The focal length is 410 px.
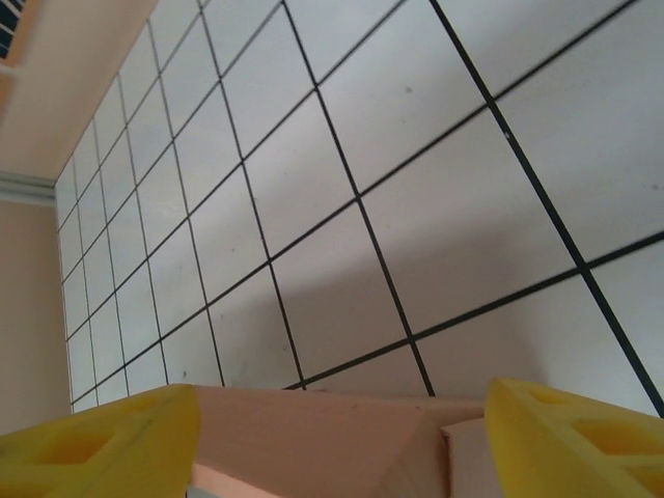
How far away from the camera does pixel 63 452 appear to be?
70 mm

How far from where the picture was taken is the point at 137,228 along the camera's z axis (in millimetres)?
506

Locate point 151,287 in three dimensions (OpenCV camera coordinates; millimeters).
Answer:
(-207, 40, 471)

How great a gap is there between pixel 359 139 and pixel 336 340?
139 millimetres

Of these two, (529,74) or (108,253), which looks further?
(108,253)

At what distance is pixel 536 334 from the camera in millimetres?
199

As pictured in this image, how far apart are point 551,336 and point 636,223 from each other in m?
0.062

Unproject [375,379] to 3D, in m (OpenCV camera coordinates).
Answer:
(0.028, 0.080, 0.260)

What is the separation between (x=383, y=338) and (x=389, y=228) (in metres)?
0.069

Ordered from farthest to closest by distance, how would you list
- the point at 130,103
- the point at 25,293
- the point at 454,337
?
the point at 25,293, the point at 130,103, the point at 454,337

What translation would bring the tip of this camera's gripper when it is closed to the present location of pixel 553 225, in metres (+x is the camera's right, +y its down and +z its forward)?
(0.106, -0.048, 0.105)

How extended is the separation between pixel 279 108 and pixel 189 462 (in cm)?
30.1

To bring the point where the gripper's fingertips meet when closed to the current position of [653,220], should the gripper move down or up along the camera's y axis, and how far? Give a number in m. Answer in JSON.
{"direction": "up", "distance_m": 0.048}

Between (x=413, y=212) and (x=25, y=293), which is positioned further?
(x=25, y=293)

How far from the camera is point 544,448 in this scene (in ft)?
0.226

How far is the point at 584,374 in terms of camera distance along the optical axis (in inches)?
7.26

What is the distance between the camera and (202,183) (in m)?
0.412

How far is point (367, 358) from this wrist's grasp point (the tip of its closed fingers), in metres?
0.177

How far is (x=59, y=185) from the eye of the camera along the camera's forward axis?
738mm

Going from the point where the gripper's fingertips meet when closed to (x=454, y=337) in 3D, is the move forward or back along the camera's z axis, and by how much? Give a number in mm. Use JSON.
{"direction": "forward", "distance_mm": 134}

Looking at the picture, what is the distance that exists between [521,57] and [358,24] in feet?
0.413

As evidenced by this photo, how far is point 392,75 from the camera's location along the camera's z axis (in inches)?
10.49

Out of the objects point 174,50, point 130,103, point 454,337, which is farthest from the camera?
point 130,103

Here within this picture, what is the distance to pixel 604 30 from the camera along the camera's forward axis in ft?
0.620

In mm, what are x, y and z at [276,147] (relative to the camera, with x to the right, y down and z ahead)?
(-46, -88, 340)

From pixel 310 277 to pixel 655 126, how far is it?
0.703 feet

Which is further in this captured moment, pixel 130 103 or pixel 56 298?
pixel 56 298
